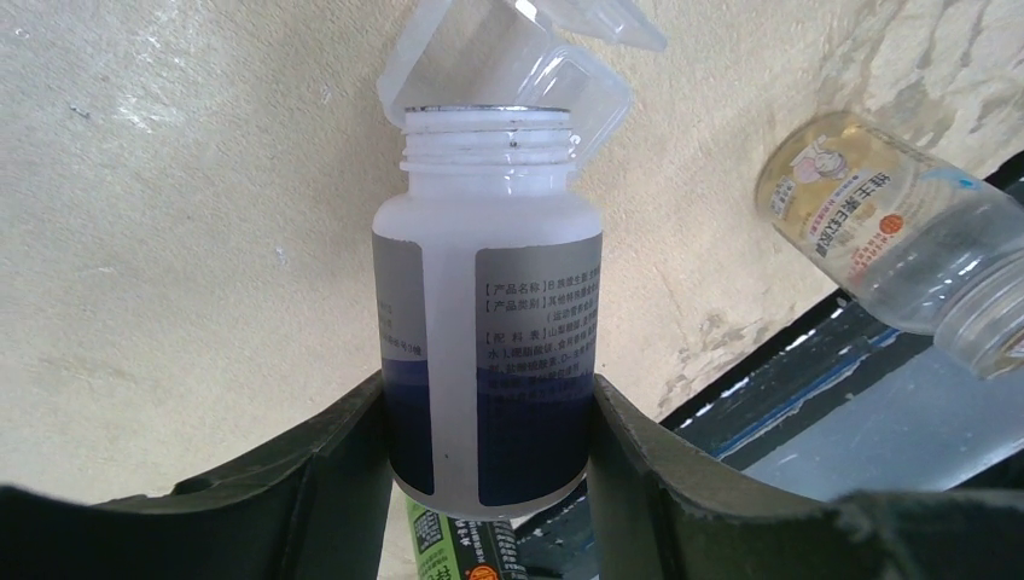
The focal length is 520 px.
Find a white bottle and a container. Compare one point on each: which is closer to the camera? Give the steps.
White bottle: at (488, 235), depth: about 9.4 cm
Container: at (901, 224), depth: about 15.8 cm
Comparison: 9.4 < 15.8
Answer: white bottle
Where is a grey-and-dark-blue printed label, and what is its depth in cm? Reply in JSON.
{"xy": [539, 283], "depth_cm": 9.8}
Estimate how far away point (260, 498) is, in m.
0.06
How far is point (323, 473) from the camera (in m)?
0.08
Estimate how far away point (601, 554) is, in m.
0.12
